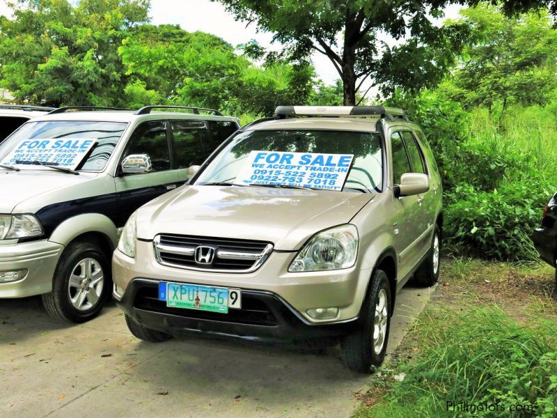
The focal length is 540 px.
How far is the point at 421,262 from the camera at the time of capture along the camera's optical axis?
5.20 meters

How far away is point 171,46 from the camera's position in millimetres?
9531

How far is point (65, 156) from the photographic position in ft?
16.8

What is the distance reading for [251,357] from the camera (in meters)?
3.95

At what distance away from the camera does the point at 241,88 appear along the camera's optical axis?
342 inches

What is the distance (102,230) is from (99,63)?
22.1 m

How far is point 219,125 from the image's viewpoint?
22.5 feet

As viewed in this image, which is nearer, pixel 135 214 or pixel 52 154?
pixel 135 214

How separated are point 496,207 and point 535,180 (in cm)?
144

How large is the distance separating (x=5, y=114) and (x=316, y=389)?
567 centimetres

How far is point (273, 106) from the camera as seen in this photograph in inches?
341

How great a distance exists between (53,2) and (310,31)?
22.4m

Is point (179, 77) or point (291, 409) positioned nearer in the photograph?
point (291, 409)

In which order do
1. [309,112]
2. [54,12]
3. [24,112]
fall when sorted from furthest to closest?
[54,12] > [24,112] > [309,112]

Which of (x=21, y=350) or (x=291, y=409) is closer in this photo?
(x=291, y=409)

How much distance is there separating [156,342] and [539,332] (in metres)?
2.71

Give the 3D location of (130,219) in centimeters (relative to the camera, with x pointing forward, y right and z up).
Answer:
(377, -103, -7)

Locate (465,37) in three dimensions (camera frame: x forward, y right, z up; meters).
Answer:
(8.08, 2.79, 2.56)

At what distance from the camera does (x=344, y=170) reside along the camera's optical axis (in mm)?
4066

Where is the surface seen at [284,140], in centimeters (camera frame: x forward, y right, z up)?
(443, 5, 56)

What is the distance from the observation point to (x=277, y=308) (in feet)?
10.0

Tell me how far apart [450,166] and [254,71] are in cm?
371

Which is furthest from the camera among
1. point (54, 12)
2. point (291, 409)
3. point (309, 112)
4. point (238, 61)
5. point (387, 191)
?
point (54, 12)
